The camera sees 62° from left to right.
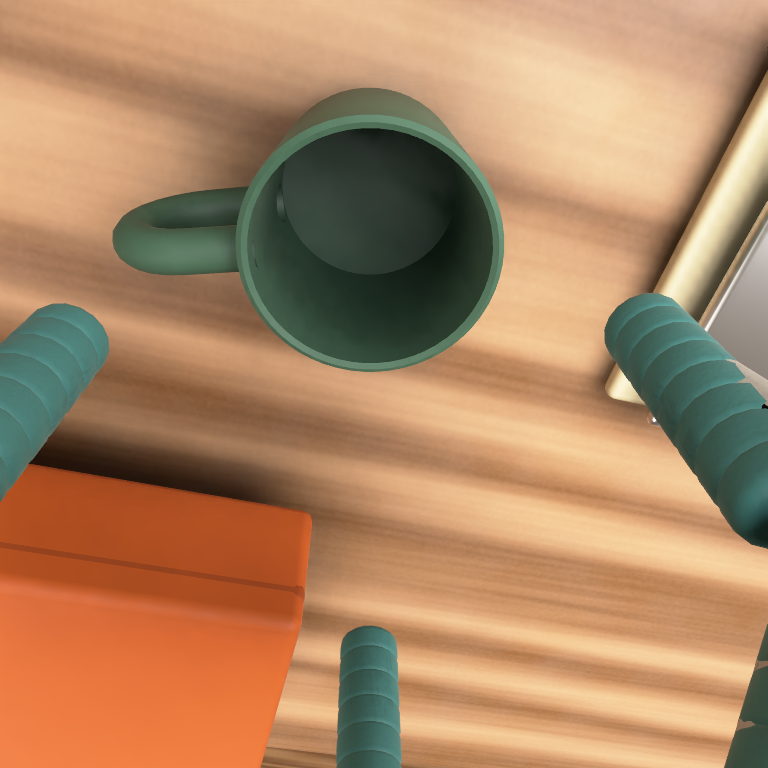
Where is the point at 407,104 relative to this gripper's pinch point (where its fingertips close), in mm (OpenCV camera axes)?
(10, -82, 25)

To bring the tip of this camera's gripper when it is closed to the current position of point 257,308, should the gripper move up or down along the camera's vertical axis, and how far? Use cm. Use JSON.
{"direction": "up", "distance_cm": 3.2}

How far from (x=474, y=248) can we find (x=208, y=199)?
0.243 feet

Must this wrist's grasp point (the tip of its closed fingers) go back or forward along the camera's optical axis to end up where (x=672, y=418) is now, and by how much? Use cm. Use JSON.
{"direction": "back", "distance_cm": 4.1}

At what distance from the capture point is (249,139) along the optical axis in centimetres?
18.5

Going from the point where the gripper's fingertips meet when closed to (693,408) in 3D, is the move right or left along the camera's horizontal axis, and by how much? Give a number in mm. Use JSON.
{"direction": "right", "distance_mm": 45}

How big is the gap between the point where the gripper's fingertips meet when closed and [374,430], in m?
0.112

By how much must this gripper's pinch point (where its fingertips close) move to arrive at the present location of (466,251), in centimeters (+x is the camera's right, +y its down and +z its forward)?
(2.6, -5.0, 4.0)

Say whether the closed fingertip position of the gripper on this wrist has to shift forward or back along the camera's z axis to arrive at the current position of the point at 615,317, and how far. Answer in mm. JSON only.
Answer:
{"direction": "back", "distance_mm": 20}

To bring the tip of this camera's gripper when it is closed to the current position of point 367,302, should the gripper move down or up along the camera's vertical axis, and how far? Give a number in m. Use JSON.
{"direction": "up", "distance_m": 0.038}

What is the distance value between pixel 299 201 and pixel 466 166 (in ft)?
0.231

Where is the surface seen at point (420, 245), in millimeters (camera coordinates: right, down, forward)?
(11, -43, 196)

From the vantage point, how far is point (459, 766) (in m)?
0.371

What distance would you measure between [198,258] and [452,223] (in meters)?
0.078

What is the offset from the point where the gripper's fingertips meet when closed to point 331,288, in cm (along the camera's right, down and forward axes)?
(-1.1, -4.2, 5.8)

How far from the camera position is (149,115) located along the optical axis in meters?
0.181

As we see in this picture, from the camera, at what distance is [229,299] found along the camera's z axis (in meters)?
0.211

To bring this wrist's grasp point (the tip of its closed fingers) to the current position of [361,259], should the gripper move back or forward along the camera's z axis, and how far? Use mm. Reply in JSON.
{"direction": "forward", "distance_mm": 69}

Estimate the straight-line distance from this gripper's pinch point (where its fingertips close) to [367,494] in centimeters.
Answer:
13.2

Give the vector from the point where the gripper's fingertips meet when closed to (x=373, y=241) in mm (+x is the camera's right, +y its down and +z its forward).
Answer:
(1, -58, 66)
